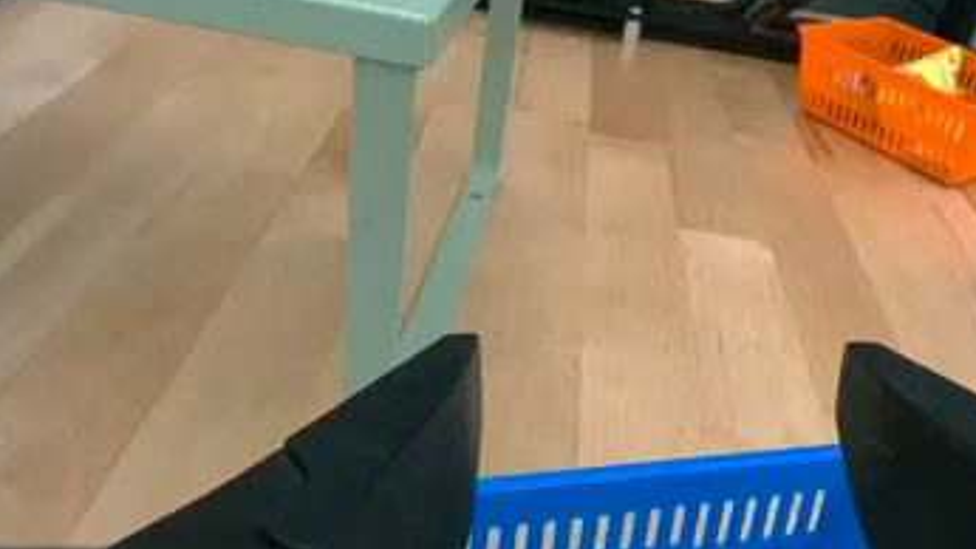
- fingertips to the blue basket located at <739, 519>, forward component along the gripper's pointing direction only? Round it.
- 5 inches.
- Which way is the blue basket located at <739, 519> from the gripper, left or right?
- Right.
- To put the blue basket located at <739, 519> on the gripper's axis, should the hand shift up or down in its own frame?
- Down.
